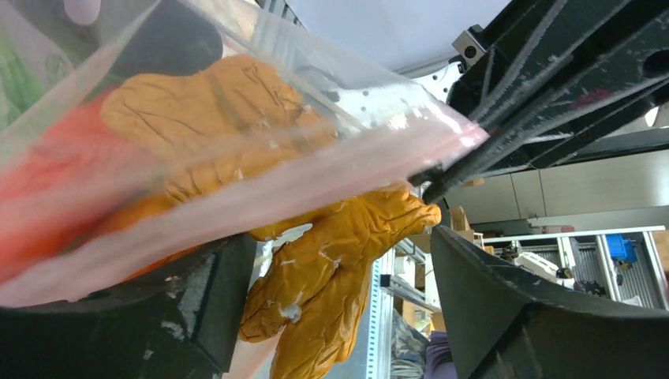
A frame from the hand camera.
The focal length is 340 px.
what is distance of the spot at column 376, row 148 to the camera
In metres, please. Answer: 0.1
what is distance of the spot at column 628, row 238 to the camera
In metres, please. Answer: 3.2
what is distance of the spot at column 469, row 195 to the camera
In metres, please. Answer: 4.6
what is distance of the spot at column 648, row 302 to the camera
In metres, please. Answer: 3.0
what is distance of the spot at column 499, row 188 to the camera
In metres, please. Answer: 4.4
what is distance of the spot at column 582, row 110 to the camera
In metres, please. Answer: 0.1
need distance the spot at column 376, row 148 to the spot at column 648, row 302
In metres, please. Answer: 4.1
